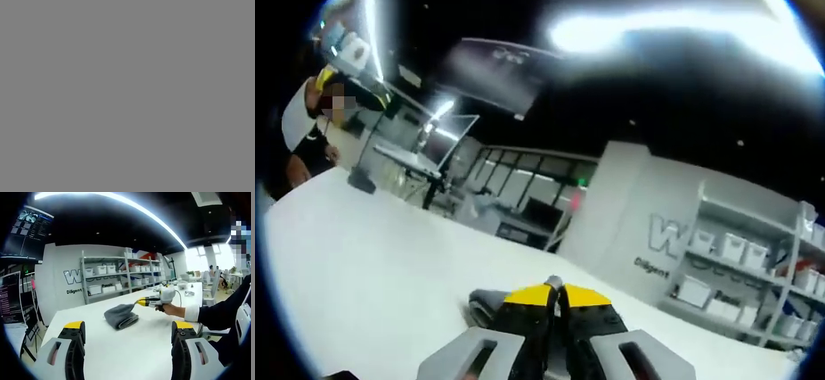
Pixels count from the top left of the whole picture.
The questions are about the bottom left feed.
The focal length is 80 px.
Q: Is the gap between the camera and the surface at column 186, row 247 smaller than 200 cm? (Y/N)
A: N
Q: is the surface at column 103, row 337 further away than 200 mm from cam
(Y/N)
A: Y
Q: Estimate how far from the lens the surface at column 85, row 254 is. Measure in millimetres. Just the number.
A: 2570
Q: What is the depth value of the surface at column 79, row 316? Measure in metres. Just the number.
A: 0.623
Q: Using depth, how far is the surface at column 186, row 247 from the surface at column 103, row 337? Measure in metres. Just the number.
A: 6.021
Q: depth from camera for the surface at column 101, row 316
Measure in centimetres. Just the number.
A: 60.1
